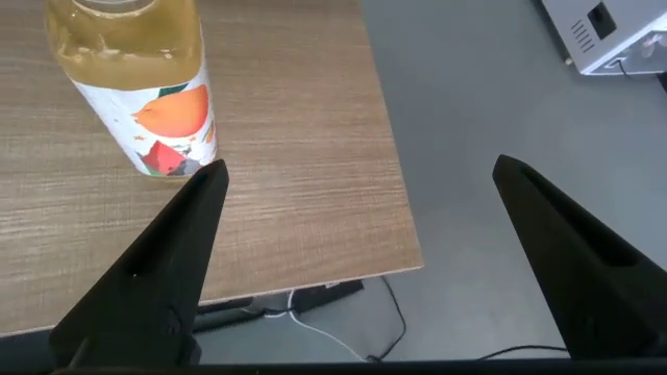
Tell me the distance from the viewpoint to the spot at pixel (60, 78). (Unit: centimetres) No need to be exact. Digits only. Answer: 27
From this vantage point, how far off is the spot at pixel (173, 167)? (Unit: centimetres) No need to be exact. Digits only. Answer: 25
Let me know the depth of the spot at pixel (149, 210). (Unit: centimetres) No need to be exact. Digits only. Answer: 26
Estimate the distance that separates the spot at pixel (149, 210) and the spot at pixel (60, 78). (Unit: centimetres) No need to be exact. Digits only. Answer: 13
